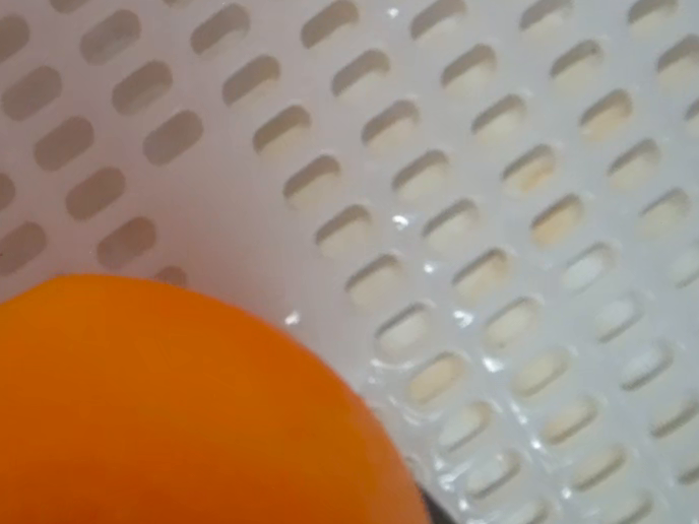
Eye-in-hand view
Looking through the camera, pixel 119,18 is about 0.103 metres away.
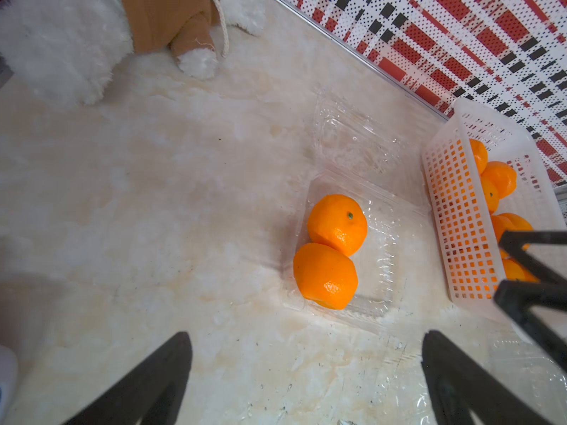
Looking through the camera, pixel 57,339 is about 0.207 metres away.
